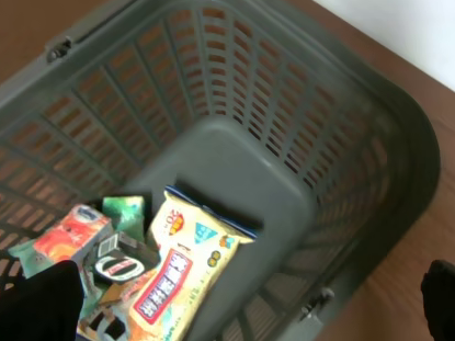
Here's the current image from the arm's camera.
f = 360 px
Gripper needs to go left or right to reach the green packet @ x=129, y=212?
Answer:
left
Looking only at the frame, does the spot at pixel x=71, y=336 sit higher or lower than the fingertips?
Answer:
lower
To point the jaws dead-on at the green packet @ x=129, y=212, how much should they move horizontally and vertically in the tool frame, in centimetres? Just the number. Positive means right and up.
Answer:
[-15.4, -19.7]
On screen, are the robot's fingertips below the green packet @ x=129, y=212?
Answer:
yes
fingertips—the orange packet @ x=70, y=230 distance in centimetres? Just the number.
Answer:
38.7
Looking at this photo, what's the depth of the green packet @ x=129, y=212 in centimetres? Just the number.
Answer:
46.1
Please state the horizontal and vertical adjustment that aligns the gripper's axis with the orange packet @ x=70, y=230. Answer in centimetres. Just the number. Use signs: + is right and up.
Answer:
[-20.9, -19.1]
